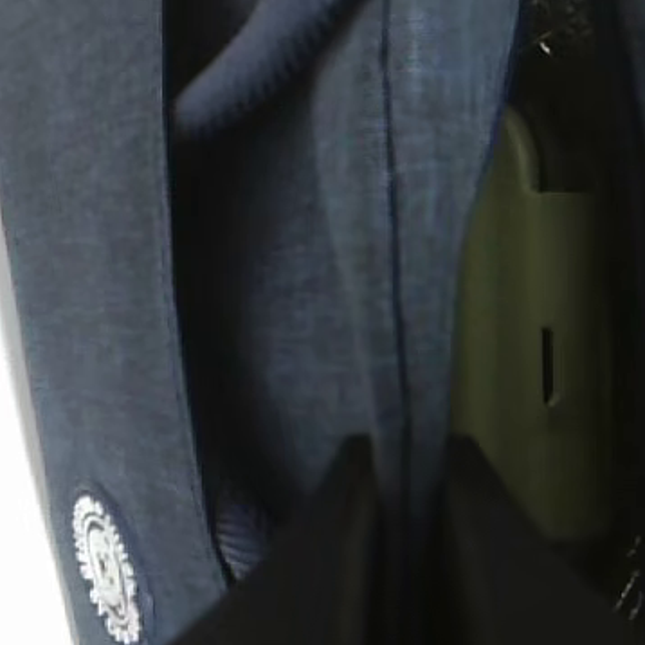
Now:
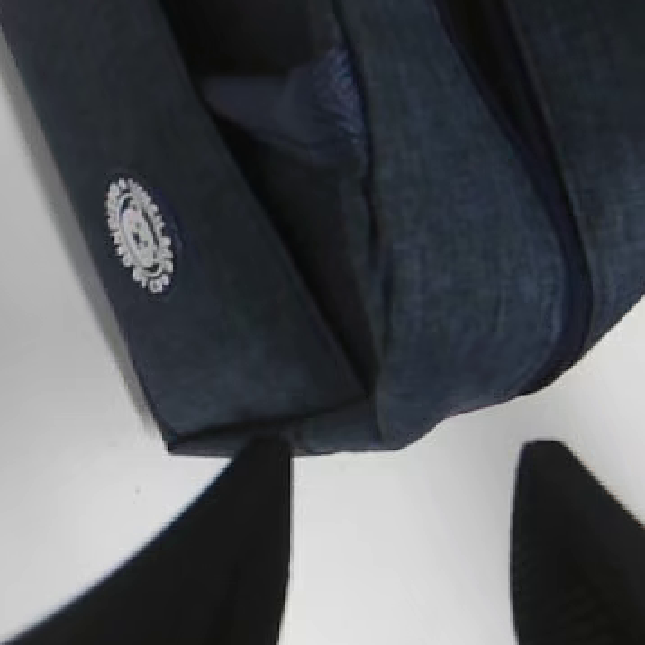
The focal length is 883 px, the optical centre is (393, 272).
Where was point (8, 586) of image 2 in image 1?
out of view
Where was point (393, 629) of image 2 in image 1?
out of view
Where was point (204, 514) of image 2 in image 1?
on the gripper
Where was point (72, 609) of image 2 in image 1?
on the gripper
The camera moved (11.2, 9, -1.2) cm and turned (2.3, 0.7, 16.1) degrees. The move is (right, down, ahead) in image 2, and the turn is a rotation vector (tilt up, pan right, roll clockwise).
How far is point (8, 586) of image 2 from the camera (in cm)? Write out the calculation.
Same point in image 1: out of view, so can't triangulate
Depth by eye ≈ 30.1 cm
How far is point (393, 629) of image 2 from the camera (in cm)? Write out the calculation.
Same point in image 1: out of view, so can't triangulate
Depth by eye ≈ 33.9 cm
